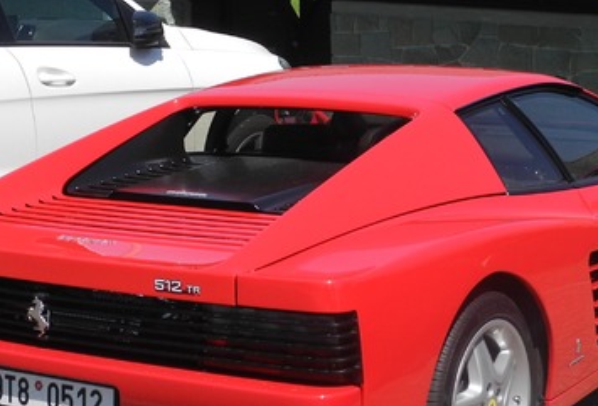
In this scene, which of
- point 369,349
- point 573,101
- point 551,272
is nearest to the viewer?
point 369,349

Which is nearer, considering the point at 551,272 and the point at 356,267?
the point at 356,267

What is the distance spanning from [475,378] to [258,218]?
89 centimetres

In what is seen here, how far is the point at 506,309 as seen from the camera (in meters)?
5.07

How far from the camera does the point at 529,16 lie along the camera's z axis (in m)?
13.6

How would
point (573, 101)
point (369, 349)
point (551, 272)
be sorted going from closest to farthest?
point (369, 349)
point (551, 272)
point (573, 101)

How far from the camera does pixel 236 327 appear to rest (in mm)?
4467

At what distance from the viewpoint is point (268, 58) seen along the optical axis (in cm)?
926

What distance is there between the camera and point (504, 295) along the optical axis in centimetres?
510

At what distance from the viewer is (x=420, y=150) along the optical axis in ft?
17.4

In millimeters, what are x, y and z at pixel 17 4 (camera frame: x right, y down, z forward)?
(-1437, -1015, 7911)

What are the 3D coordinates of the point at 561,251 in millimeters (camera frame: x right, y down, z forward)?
(928, 172, 5420)

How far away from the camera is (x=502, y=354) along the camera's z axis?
5.14 metres

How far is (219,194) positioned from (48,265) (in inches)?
31.1

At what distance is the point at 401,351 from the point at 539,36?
937 cm

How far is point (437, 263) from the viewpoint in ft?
15.4

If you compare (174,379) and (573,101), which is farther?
(573,101)

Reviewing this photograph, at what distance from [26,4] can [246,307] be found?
3959mm

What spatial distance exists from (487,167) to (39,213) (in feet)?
5.22

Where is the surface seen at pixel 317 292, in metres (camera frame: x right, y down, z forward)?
(0.05, 0.25, 4.35)

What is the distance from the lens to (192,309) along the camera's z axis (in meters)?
4.54

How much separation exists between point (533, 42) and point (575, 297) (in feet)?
27.3

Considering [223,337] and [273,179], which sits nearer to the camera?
[223,337]
